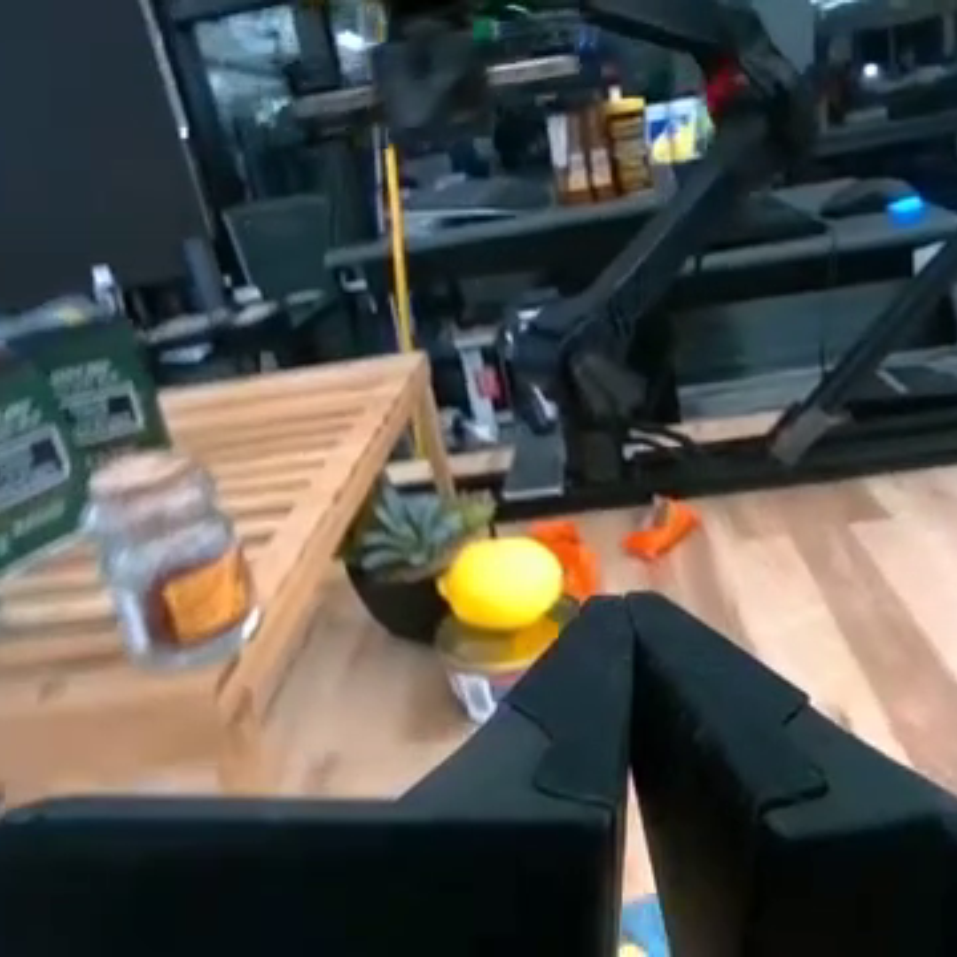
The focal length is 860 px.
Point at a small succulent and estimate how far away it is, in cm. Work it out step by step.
Pixel: (418, 527)
Endpoints: (414, 578), (423, 497)
Size in the image = sqrt((423 - 414)^2 + (578 - 497)^2) = 81 px
True size ≈ 5.2 cm
Depth = focal length * true size / size in the image = 860 * 5.2 / 81 = 55.2 cm
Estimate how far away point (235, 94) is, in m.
3.28
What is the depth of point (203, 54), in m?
3.23
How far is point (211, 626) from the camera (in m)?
0.26
